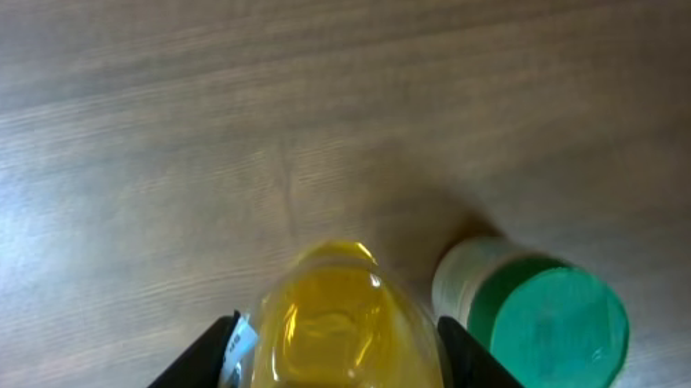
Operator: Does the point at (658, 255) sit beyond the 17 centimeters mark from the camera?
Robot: yes
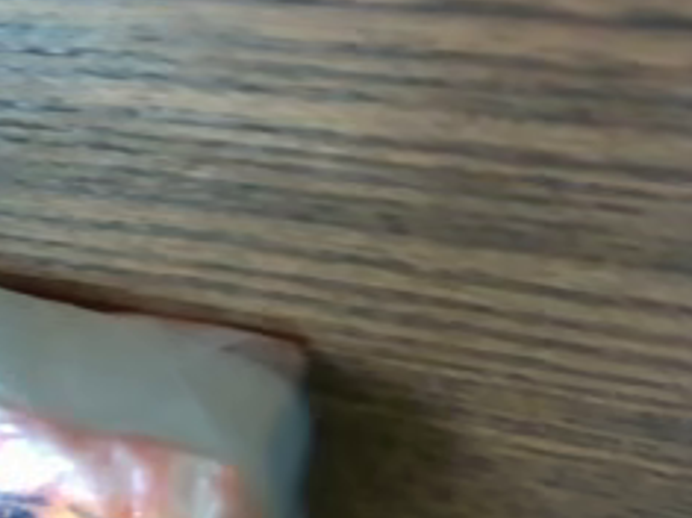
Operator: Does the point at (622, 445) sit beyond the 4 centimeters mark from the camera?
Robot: yes
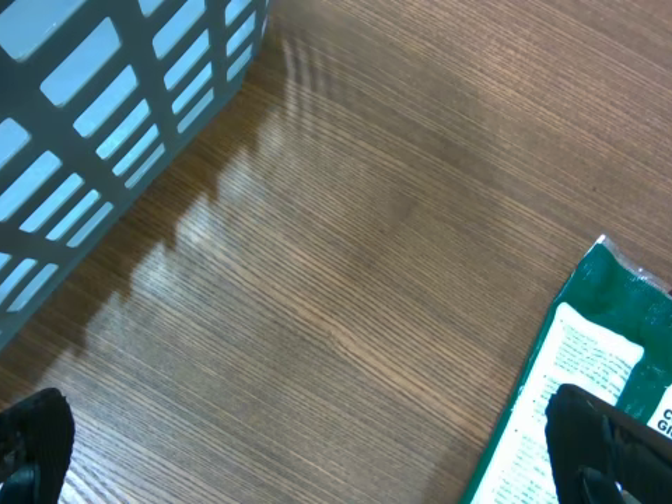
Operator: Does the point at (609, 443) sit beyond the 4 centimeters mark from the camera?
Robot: yes
